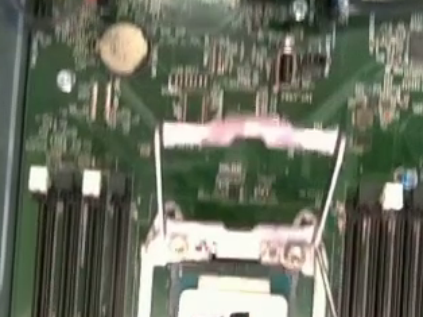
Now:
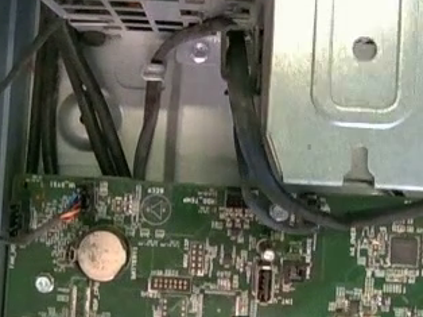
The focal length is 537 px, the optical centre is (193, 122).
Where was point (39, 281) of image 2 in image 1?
[60, 77]
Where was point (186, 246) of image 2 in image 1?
[206, 43]
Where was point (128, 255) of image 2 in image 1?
[149, 50]
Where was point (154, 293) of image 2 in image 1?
[174, 90]
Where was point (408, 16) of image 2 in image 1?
out of view
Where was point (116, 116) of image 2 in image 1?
out of view
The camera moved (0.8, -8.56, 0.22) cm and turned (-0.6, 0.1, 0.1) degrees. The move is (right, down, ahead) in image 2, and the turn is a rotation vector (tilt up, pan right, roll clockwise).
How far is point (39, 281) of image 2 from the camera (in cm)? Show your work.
In image 1: (60, 77)
Lens distortion: small
With the camera's turn undone = (60, 77) rotated by (0.6, -0.1, -0.1) degrees = (59, 72)
Shift in y = 72 − 281 = -209 px
Pixels from centre = 72 − 122 = -50 px
Depth = (focal length × move down − pixels from centre × move ahead) ÷ shift = (537 × (-8.56) − (-50) × 0.22) ÷ (-209) = (-4596.72 − (-11)) ÷ (-209) = -4585.72 ÷ (-209) = 21.9 cm
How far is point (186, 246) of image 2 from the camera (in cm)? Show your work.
In image 1: (206, 43)
Lens distortion: small
With the camera's turn undone = (206, 43) rotated by (0.6, -0.1, -0.1) degrees = (205, 37)
Shift in y = 37 − 246 = -209 px
Pixels from centre = 37 − 122 = -85 px
Depth = (focal length × move down − pixels from centre × move ahead) ÷ shift = (537 × (-8.56) − (-85) × 0.22) ÷ (-209) = (-4596.72 − (-18.7)) ÷ (-209) = -4578.02 ÷ (-209) = 21.9 cm
